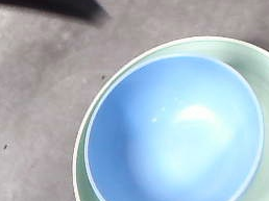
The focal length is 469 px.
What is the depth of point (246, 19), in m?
0.43
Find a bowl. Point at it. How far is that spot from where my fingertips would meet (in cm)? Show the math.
Where the fingertips would meet: pixel (126, 184), depth ≈ 12.3 cm
Bowl: pixel (171, 142), depth ≈ 39.3 cm
Ahead = object depth − fingertip depth = 39.3 − 12.3 = 27.0 cm
Right of the fingertips ≈ 4.0 cm
Down from the fingertips ≈ 3.0 cm
Total distance = √(ahead² + right² + down²) = √(27.0² + 4.0² + 3.0²) = 27.5 cm
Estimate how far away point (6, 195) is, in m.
0.44
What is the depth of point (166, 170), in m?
0.38
